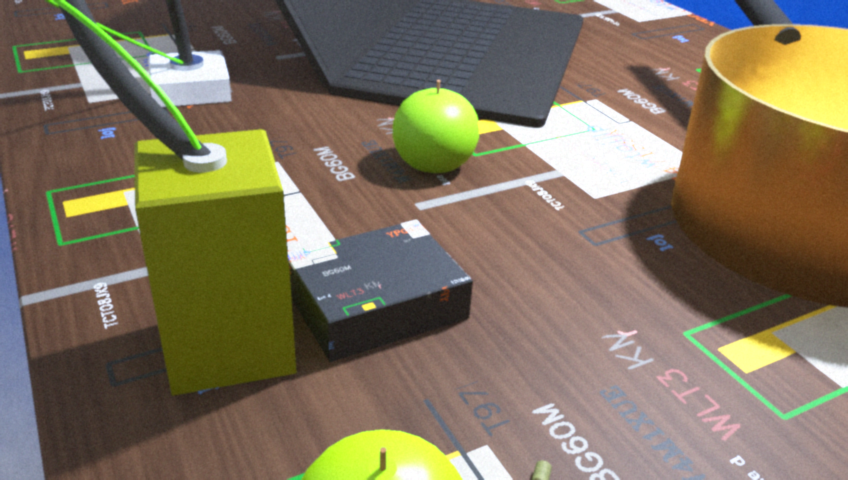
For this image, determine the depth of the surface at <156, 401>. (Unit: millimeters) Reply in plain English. Depth: 391 mm.
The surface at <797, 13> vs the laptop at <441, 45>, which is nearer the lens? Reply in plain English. The laptop at <441, 45> is in front.
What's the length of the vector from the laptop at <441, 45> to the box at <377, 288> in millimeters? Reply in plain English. The distance is about 438 mm.
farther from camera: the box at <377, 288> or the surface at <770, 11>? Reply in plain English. The surface at <770, 11> is the more distant one.
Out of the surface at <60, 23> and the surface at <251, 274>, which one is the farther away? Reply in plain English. The surface at <60, 23>, I'd say.
